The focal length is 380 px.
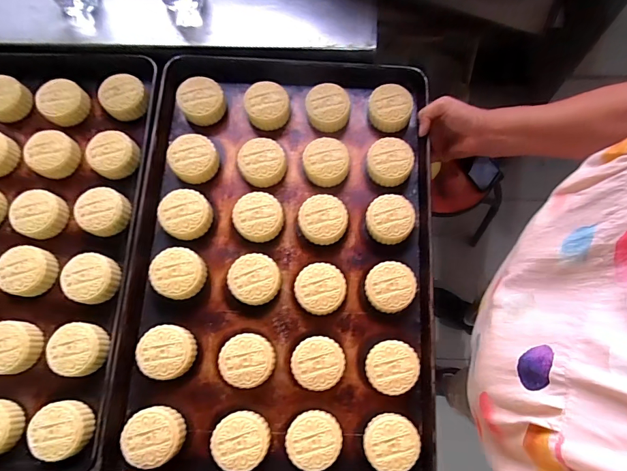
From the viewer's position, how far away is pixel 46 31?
66.5 centimetres

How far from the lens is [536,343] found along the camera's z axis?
10.70 inches

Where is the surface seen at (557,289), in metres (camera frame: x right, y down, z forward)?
(0.197, 0.044, 0.287)

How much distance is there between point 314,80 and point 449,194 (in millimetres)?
490

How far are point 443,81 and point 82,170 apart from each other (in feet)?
3.372

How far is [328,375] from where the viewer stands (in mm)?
466

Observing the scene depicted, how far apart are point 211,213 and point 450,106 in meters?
0.364

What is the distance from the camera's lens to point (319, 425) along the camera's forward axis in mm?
448

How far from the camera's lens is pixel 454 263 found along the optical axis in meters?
1.428

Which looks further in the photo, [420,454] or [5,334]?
[5,334]

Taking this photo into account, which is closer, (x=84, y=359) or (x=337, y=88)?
(x=84, y=359)

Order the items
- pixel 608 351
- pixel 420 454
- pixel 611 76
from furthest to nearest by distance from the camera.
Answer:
pixel 611 76 > pixel 420 454 > pixel 608 351

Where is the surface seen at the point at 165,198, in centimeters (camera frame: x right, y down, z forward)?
(-19.7, -4.7, 54.6)

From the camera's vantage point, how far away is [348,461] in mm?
457

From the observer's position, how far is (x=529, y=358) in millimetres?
266

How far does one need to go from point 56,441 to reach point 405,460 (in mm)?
418

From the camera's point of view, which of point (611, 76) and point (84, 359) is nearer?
point (84, 359)

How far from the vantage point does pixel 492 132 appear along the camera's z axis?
51.6 cm

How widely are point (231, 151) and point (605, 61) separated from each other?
1048 mm

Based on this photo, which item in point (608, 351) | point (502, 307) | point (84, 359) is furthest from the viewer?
point (84, 359)

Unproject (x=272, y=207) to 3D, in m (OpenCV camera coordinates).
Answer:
(-0.054, -0.036, 0.538)

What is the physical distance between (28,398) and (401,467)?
0.492 metres

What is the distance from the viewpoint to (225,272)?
0.540 meters
